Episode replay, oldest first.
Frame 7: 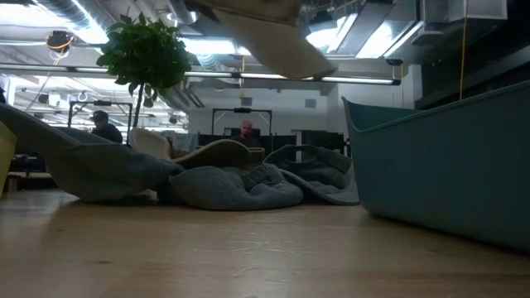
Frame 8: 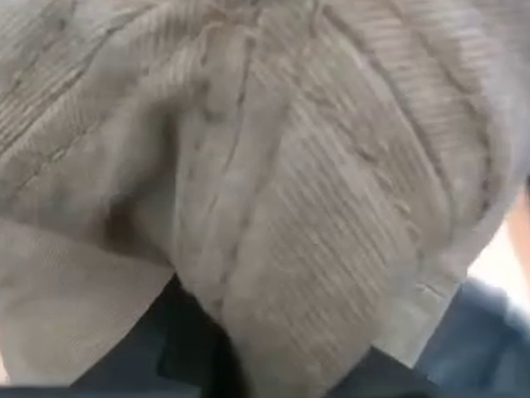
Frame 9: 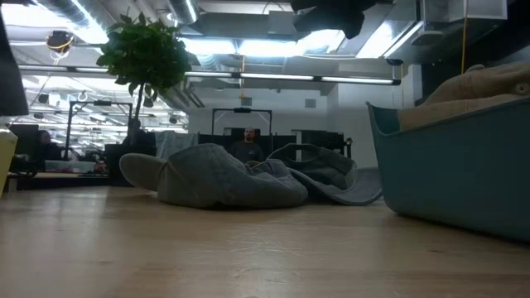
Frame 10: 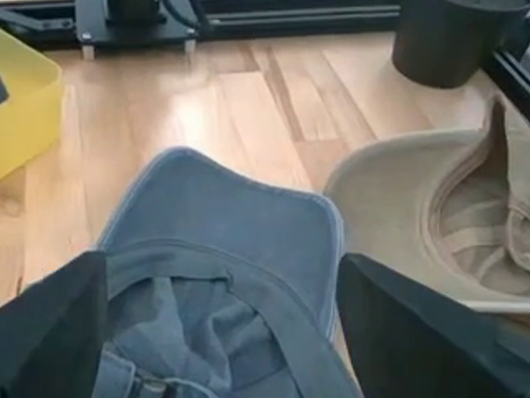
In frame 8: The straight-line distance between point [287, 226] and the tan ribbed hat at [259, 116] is 1.6 cm.
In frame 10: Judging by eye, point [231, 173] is 42.1 cm from the camera.
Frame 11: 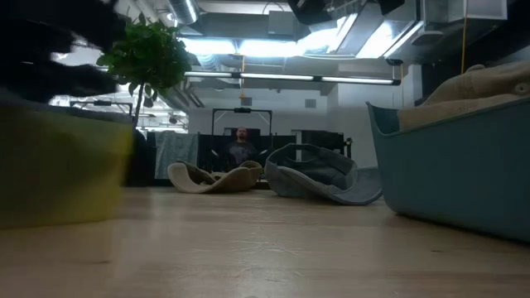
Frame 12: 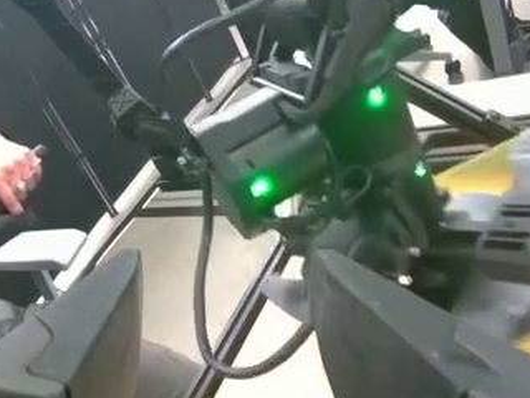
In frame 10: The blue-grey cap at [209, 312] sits 35.4 cm from the camera.
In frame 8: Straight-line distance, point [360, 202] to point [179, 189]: 2.7 cm.
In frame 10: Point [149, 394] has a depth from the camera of 28.6 cm.
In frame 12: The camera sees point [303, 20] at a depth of 28.9 cm.
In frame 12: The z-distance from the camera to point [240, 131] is 30.1 cm.
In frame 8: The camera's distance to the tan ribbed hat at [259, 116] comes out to 7.7 cm.
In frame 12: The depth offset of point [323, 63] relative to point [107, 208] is -220.6 cm.
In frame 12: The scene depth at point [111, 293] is 8.2 cm.
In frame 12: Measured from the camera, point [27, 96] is 213.8 cm away.
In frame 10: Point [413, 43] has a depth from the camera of 56.5 cm.
